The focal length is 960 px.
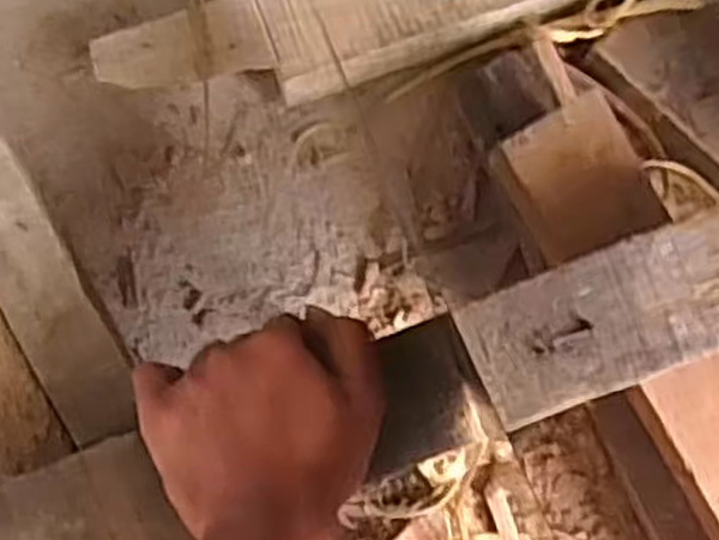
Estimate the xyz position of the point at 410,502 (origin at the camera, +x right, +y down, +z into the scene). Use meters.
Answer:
(0.029, 0.132, 0.539)

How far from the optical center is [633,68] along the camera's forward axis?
0.553m

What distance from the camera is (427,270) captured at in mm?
569

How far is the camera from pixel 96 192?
55.3 cm

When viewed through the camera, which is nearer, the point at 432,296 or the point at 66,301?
the point at 66,301

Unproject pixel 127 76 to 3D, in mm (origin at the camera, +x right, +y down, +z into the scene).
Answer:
(-125, -103, 527)

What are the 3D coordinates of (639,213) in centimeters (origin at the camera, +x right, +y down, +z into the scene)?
(14.4, -2.8, 50.5)

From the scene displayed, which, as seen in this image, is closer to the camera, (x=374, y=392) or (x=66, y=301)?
(x=374, y=392)

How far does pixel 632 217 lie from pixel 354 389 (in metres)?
0.183

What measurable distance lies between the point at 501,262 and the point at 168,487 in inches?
9.66

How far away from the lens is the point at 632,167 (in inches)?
19.57

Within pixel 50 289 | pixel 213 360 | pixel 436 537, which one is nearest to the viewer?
pixel 213 360

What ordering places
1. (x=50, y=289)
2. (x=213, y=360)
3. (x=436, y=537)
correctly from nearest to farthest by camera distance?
(x=213, y=360) < (x=50, y=289) < (x=436, y=537)

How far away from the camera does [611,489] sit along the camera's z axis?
56.4 cm

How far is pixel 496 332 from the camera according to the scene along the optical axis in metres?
0.448

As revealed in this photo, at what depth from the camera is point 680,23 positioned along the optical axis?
1.806 feet

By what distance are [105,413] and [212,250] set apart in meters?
0.122

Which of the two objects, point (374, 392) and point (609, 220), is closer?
point (374, 392)

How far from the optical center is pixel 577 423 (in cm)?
56.3

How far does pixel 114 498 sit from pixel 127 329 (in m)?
0.133

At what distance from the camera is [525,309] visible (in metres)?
0.450

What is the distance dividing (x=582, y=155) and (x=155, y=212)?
0.239m

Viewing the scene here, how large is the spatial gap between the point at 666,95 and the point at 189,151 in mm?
270
